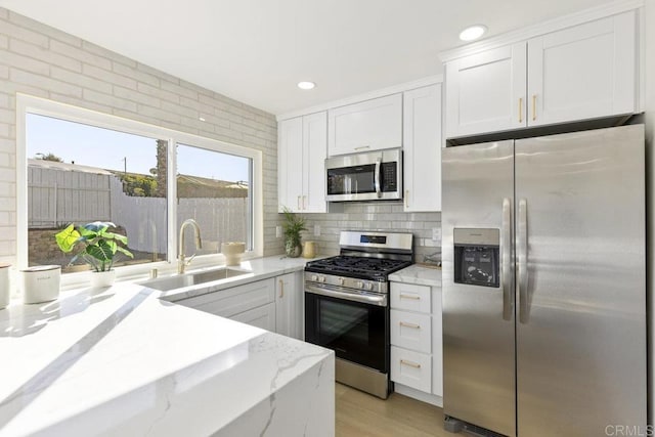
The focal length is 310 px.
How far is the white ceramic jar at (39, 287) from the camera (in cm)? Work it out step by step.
Edge pixels: (22, 283), (60, 283)
Actual span ≈ 18.9 cm
Apparent span = 60 - 22 = 38 px
Distance from the camera = focal length · actual span / apparent span = 310 · 18.9 / 38 = 154.2 cm
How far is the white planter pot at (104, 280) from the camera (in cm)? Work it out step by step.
Edge pixels: (91, 278), (115, 278)
Actual span ≈ 14.3 cm
Apparent span = 115 - 91 = 24 px
Distance from the camera = focal length · actual span / apparent span = 310 · 14.3 / 24 = 184.7 cm
